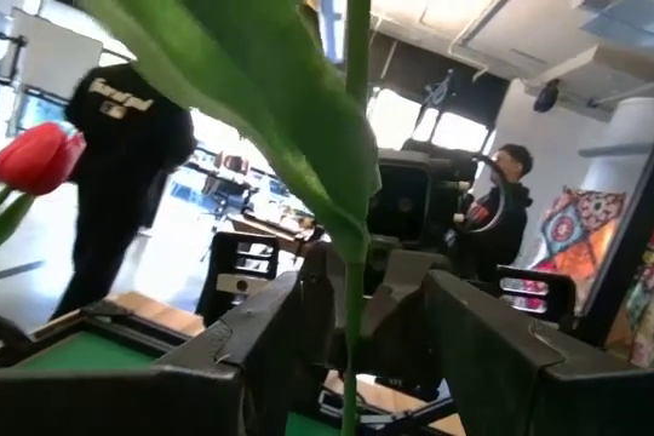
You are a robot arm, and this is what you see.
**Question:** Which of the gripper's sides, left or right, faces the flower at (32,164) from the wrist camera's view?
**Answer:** left

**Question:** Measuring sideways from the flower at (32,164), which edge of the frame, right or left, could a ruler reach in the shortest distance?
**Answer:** left

